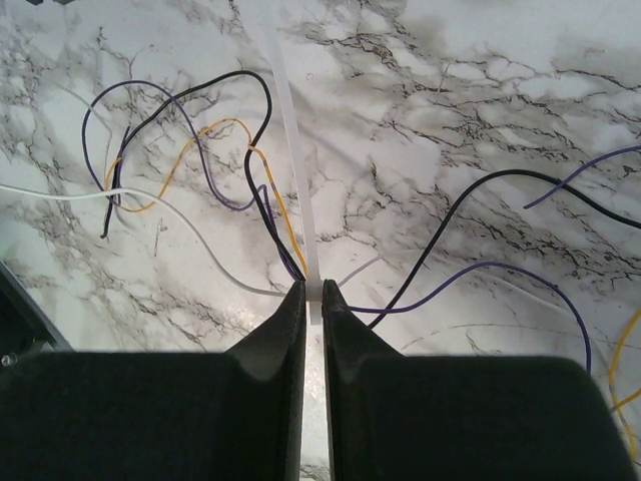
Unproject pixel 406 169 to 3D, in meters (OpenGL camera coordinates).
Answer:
(0.049, 0.043, -0.231)

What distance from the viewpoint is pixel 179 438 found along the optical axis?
2.9 cm

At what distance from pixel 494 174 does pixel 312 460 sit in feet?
0.66

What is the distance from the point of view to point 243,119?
0.27 meters

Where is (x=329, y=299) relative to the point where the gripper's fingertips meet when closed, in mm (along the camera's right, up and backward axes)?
(8, 1, 28)

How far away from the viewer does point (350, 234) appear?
241mm

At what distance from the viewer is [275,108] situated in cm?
26.5

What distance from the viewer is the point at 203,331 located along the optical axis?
273 millimetres

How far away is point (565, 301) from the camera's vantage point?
7.81 inches

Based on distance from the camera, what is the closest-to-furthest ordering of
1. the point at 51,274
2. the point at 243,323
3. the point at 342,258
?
the point at 342,258 < the point at 243,323 < the point at 51,274

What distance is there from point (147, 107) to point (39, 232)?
0.499 ft

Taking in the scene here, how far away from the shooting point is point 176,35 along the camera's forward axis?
11.83 inches

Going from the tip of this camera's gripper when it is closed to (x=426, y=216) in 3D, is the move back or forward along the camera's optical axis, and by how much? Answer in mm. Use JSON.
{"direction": "forward", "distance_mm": 77}

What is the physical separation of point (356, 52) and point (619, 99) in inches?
5.77

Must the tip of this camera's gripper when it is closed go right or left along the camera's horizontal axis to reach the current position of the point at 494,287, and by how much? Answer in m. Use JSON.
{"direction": "right", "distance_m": 0.098}

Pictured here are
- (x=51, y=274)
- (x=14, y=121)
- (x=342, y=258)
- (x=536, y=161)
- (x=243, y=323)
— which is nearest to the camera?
(x=536, y=161)

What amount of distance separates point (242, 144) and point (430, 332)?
173mm

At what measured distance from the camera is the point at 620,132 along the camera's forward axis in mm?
195

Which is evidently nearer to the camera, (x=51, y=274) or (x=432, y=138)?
(x=432, y=138)

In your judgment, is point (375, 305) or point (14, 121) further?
point (14, 121)

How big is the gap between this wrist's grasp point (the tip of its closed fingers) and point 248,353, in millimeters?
70

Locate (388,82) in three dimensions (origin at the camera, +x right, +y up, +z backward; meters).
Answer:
(0.040, 0.097, -0.239)

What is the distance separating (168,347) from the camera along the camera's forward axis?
283mm

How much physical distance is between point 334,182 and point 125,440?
0.738 feet

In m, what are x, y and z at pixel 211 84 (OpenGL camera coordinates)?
(-0.081, 0.115, -0.285)

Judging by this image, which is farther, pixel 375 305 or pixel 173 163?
pixel 173 163

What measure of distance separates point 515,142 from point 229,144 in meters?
0.18
